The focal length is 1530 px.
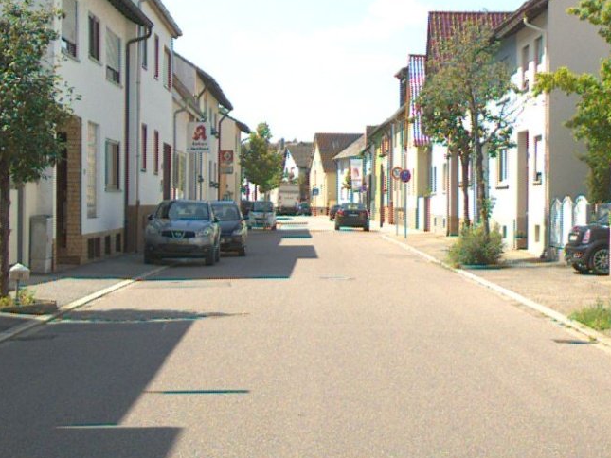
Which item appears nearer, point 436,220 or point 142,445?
point 142,445

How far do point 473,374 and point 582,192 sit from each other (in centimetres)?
2836

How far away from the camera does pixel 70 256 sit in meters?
36.0

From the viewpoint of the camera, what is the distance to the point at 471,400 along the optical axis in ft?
40.4

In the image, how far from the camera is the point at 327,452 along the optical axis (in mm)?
9502

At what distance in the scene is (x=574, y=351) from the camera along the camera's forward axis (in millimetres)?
16964

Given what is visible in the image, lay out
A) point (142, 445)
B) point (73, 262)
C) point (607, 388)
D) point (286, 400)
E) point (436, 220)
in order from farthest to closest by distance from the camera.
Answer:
point (436, 220) > point (73, 262) > point (607, 388) > point (286, 400) > point (142, 445)

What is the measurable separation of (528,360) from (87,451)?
7.03 metres

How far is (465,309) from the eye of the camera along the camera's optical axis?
22.9 m

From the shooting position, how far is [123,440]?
32.9 feet

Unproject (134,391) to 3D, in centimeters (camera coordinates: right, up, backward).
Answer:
(-141, -128, -1270)

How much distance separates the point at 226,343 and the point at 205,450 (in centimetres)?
733

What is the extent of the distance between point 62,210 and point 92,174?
4.99 ft

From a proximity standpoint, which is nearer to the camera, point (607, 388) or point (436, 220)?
point (607, 388)

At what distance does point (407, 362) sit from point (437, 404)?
3.23m

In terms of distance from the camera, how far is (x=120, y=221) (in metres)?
42.8

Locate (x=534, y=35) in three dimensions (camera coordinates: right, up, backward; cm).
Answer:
(666, 538, -4431)

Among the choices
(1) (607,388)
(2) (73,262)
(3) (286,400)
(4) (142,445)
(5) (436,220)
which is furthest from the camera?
(5) (436,220)

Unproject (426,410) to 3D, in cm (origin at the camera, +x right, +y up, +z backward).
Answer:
(93, -132, -1169)

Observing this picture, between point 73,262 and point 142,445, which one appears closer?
point 142,445

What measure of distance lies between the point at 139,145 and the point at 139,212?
194cm

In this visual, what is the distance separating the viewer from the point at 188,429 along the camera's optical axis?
10499mm

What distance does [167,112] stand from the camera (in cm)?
5444
